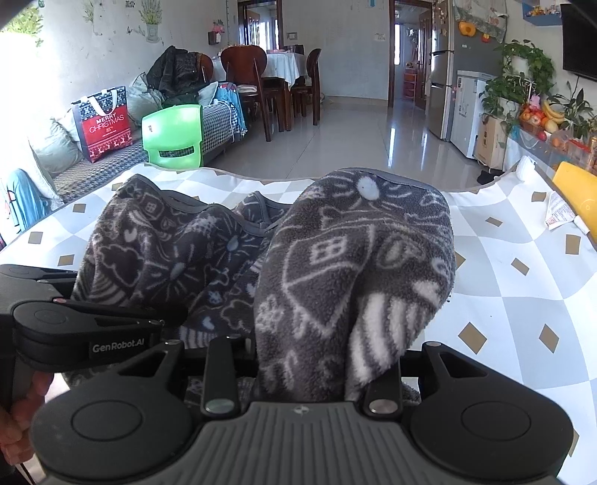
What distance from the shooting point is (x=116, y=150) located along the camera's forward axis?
99.6 cm

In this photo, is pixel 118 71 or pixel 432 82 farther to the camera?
pixel 432 82

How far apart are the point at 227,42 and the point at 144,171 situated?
279.0 centimetres

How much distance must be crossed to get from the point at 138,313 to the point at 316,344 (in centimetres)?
12.6

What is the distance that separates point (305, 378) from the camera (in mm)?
74

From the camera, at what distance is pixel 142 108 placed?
1369mm

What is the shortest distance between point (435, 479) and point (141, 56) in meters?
2.39

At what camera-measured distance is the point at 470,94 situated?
5.153 ft

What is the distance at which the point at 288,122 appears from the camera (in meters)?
2.32

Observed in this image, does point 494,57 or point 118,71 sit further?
point 494,57

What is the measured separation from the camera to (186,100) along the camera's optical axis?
1503 mm

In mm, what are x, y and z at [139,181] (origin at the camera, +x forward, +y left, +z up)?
(214, 145, 70)

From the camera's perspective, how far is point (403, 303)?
0.08m

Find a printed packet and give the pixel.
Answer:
[560,214]

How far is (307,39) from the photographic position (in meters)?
3.40

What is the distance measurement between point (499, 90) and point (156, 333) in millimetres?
2118

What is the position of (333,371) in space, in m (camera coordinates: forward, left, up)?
(0.073, -0.009, -0.031)

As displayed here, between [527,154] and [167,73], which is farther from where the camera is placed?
[167,73]
